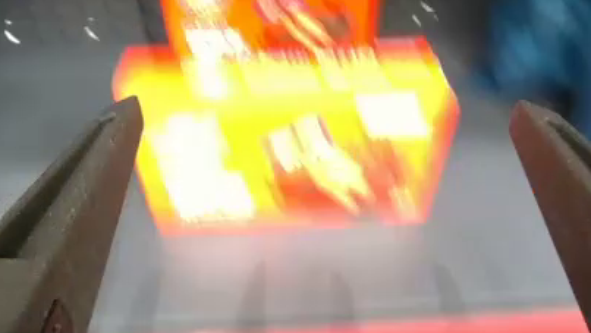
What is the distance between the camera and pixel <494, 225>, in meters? Maybe 0.32 meters.
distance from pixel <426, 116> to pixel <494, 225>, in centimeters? 10 centimeters or so.
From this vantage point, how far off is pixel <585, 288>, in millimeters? The depth is 94 millimeters.
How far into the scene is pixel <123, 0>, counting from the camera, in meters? The depth is 0.45 meters.
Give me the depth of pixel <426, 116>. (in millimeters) About 277 millimeters.
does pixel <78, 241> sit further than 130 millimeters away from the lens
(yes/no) No
